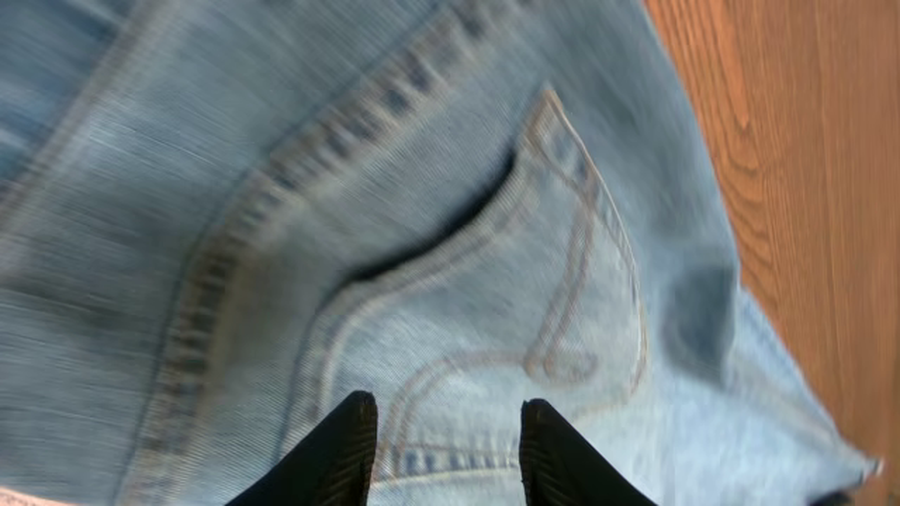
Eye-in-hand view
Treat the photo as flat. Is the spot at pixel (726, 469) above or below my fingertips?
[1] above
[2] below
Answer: [2] below
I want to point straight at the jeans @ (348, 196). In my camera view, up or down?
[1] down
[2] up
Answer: [2] up
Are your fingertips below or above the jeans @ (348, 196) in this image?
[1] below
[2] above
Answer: [1] below
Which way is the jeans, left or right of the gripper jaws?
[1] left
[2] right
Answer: [1] left
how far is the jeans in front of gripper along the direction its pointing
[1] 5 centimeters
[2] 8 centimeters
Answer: [2] 8 centimeters
